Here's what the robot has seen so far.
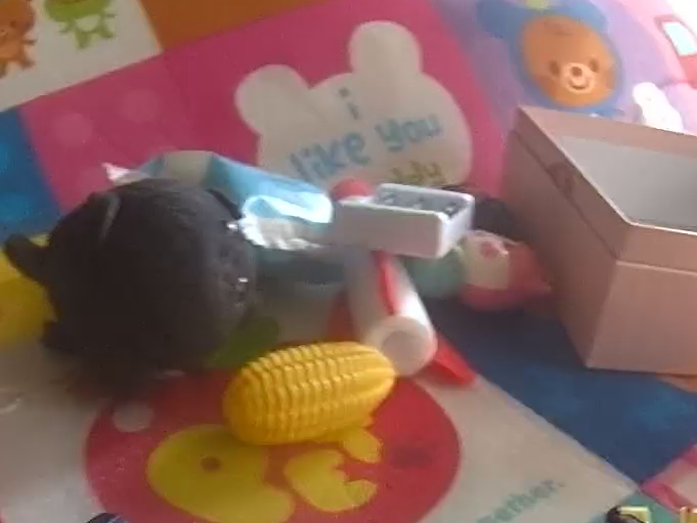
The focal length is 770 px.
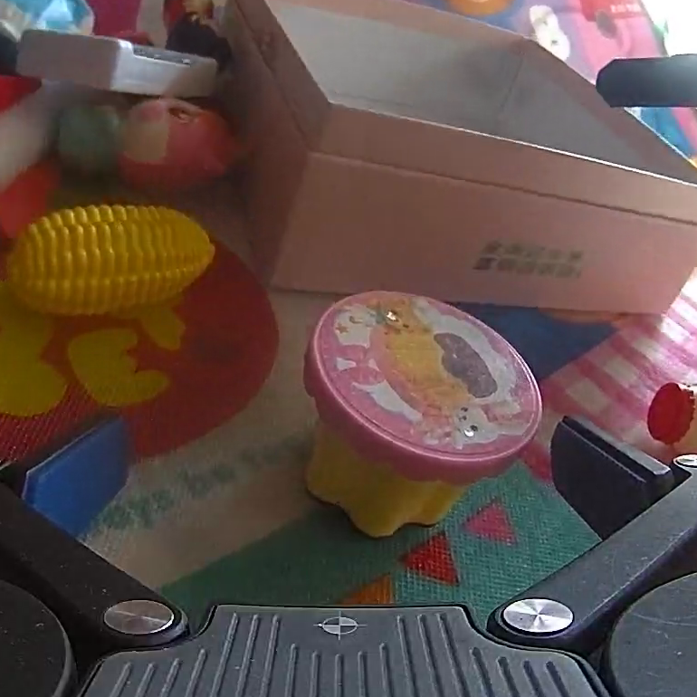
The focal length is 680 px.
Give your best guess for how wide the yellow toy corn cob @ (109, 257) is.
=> 32 mm
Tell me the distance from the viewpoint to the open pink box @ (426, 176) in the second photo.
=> 216 mm
